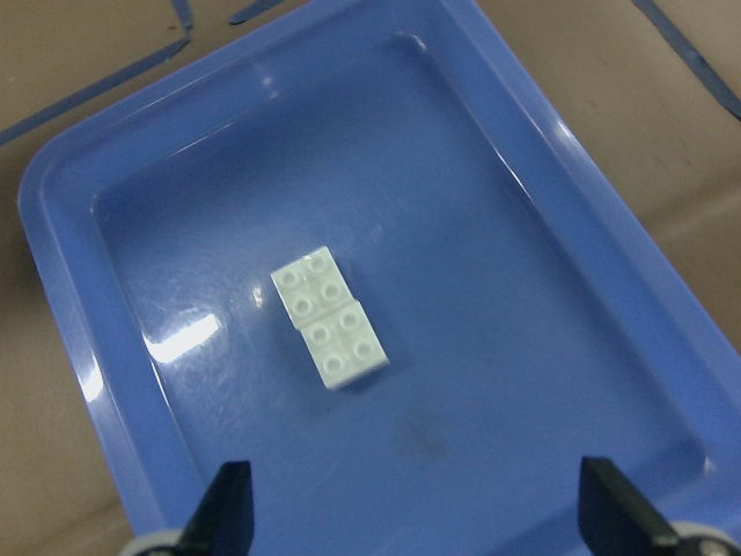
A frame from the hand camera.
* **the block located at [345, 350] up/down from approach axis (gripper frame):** 13 mm up
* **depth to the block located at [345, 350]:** 256 mm
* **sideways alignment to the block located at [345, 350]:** 25 mm to the left
